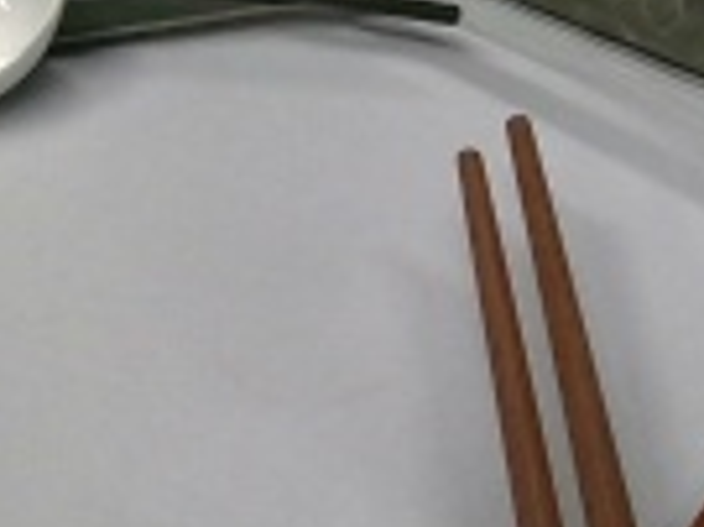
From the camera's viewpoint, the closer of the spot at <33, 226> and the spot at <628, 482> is the spot at <628, 482>.
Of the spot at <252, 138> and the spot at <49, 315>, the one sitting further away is the spot at <252, 138>.
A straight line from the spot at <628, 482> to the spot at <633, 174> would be 7.6 cm long.
